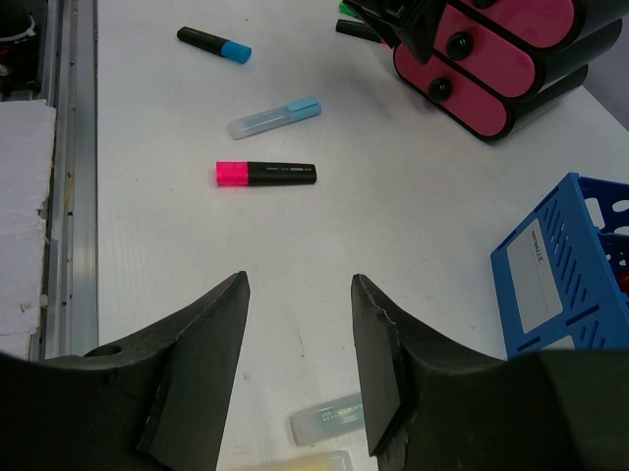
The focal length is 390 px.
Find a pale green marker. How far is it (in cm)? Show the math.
Pixel: (328, 416)
Edges: (323, 404), (333, 436)
Span in the image = sqrt((333 - 323)^2 + (436 - 404)^2) = 34 px
Physical span: about 2.4 cm
Distance from the camera = focal length * physical span / span in the image = 390 * 2.4 / 34 = 27.5 cm
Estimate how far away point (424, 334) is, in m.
0.09
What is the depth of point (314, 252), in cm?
37.2
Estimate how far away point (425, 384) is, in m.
0.06
